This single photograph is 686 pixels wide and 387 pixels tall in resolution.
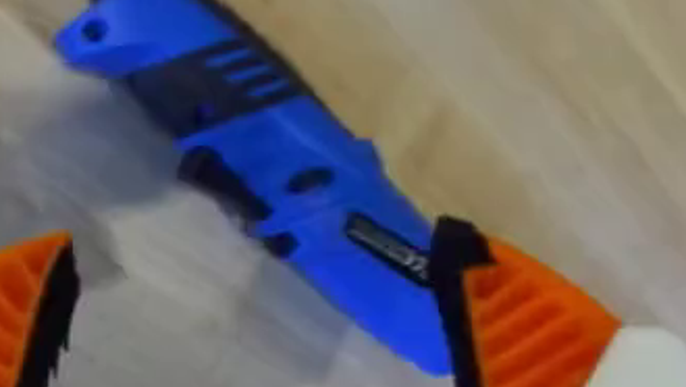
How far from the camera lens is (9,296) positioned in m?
0.143

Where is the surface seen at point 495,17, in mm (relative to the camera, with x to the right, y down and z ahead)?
(66, -77, 355)

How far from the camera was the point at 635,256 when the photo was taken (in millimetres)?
418

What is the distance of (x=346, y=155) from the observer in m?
0.263

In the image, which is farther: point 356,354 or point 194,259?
point 356,354

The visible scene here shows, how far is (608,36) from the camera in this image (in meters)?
0.398

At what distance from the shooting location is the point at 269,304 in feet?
0.965

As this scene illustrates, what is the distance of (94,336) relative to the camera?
0.254 metres

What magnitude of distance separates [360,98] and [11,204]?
5.70 inches

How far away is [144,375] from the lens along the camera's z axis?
26.5 cm

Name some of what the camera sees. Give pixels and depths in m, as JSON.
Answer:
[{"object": "blue utility knife", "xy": [254, 161], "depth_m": 0.249}]

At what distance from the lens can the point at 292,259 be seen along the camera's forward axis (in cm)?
26.3

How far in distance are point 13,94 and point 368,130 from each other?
0.142m

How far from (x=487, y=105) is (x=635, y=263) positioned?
131 millimetres

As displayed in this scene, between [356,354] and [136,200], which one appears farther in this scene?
[356,354]

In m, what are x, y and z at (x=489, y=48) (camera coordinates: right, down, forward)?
(0.063, -0.063, 0.354)

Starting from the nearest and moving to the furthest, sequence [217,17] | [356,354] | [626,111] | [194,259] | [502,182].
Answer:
[217,17] < [194,259] < [356,354] < [502,182] < [626,111]

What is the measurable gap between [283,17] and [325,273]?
99 mm
